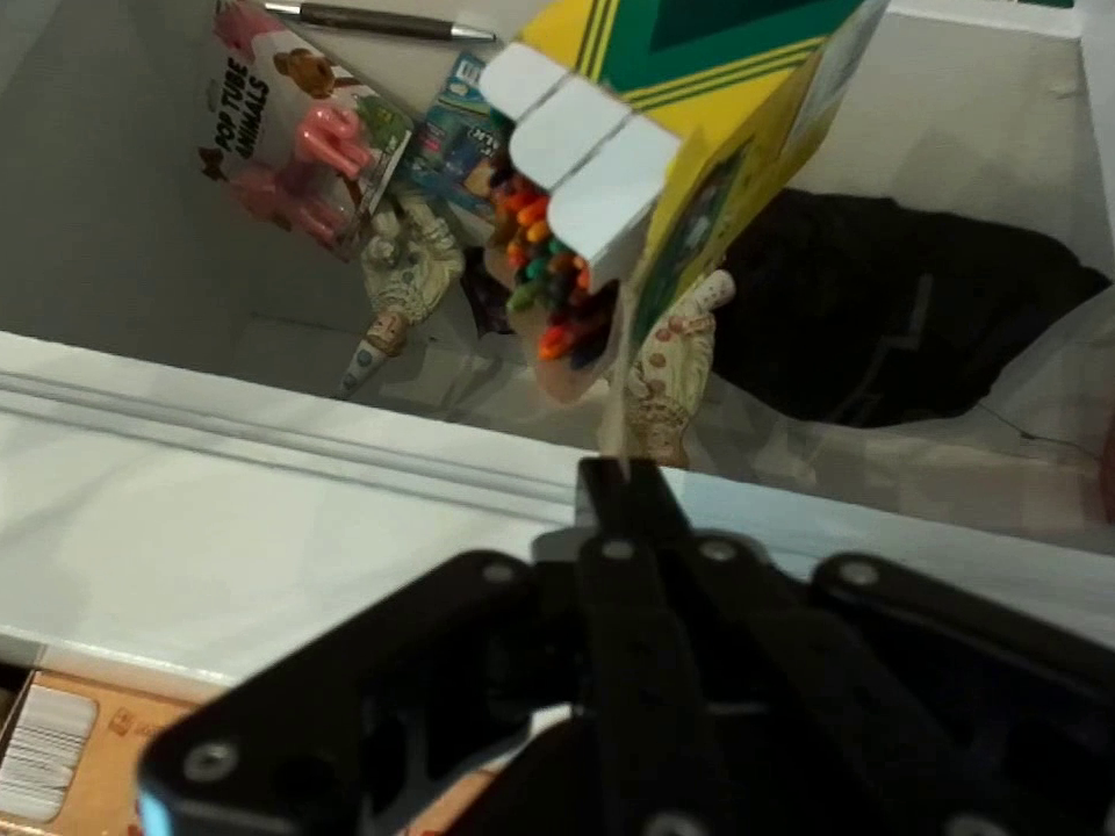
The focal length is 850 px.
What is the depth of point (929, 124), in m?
0.479
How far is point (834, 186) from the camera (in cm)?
53.1
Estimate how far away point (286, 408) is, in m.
0.294
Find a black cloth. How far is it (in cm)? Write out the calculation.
Pixel: (894, 300)
Edges: (895, 423), (923, 213)
Size in the image = √((923 - 895)² + (423 - 213)²) = 212 px
Physical size ≈ 13.8 cm
Distance from the camera = focal length · physical size / size in the image = 850 · 13.8 / 212 = 55.3 cm
